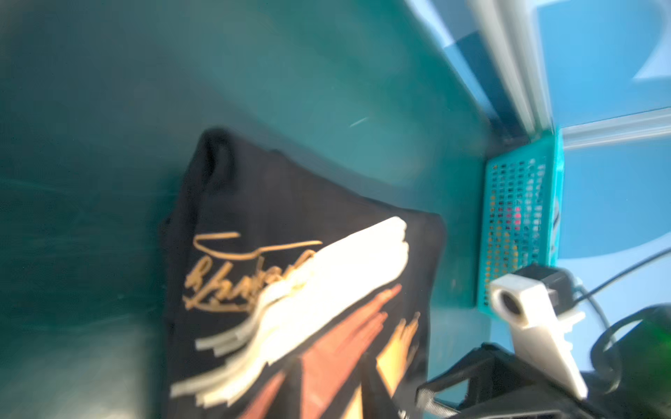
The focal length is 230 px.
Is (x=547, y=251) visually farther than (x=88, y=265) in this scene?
Yes

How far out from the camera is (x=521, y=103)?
1.031ft

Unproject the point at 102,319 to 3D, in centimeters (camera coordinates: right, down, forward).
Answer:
(-9.4, 4.0, 9.5)

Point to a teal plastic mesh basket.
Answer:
(516, 217)

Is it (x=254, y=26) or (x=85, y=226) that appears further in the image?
(x=254, y=26)

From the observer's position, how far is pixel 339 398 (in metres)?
0.145

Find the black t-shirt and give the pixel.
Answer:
(290,203)

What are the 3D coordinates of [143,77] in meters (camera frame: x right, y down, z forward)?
(-0.081, -0.055, 0.099)

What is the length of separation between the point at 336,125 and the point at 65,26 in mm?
135

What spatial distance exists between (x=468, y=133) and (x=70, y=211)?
1.480 ft

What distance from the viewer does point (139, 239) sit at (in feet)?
0.334

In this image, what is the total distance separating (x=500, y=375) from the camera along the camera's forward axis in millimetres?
199

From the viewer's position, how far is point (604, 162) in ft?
1.635

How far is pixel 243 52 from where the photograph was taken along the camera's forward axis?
5.01 inches

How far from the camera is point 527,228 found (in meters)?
0.394

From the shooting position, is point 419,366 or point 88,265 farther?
point 419,366

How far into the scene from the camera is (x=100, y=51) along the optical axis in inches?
3.57

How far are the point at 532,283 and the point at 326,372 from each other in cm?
15.6

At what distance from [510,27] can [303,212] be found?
24.7cm
